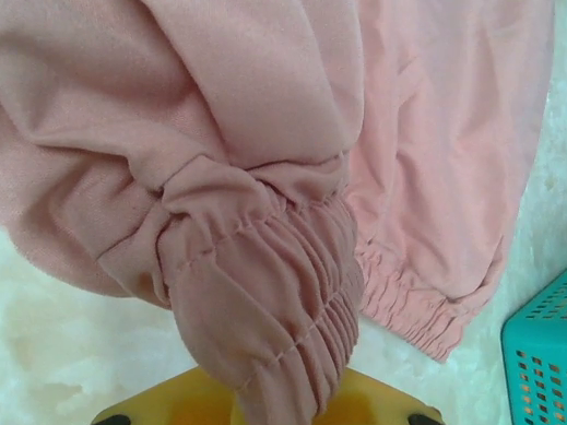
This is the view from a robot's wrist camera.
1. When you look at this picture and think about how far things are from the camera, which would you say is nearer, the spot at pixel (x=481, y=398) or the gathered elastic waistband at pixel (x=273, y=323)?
gathered elastic waistband at pixel (x=273, y=323)
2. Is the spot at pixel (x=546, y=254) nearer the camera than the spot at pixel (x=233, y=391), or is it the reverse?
spot at pixel (x=233, y=391)
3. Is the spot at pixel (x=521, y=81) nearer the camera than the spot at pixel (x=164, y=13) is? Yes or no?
No.
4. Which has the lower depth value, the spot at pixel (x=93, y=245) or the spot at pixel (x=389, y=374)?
spot at pixel (x=93, y=245)
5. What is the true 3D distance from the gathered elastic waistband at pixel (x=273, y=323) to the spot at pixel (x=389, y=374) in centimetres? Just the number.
24.1
